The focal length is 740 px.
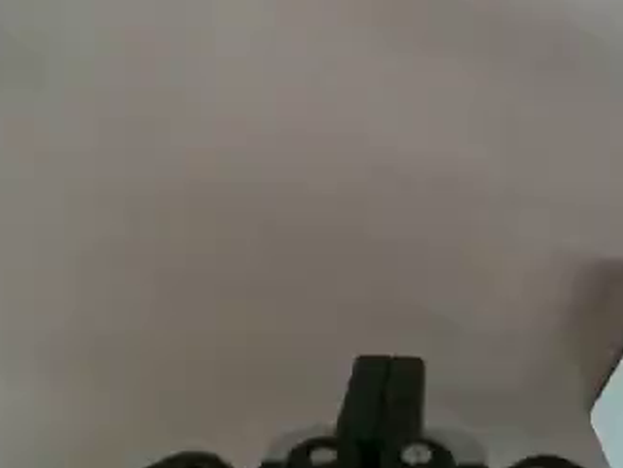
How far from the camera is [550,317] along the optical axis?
46.4cm

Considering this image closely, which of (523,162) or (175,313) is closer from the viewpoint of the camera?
(523,162)

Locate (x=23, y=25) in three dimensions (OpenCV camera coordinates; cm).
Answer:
(-13.8, -10.2, 37.4)

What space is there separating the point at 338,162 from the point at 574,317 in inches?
7.48

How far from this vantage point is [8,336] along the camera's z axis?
0.456m

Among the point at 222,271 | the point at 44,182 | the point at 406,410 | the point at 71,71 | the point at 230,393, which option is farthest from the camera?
the point at 230,393

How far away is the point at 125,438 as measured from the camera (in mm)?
493

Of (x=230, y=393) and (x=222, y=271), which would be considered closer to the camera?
(x=222, y=271)

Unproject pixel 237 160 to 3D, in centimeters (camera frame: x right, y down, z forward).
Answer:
(-3.9, -4.1, 40.9)

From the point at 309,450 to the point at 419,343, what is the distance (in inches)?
14.29

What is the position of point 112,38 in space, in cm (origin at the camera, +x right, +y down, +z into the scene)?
(-9.8, -9.8, 37.8)

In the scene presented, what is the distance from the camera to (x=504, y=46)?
1.253 ft

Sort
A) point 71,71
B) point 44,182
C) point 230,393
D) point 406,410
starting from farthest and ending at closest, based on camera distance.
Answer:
point 230,393, point 44,182, point 71,71, point 406,410

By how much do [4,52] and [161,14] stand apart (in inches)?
3.08

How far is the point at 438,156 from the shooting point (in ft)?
1.349

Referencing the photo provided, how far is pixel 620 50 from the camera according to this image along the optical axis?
383 millimetres

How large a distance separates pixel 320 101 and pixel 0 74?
15.8 centimetres

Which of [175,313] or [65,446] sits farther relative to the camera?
[65,446]

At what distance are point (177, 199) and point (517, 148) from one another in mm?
193

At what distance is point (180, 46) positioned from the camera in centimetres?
38.0

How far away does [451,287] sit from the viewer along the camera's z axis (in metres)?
0.451

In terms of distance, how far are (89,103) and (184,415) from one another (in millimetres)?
206

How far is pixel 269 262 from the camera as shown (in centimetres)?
43.9
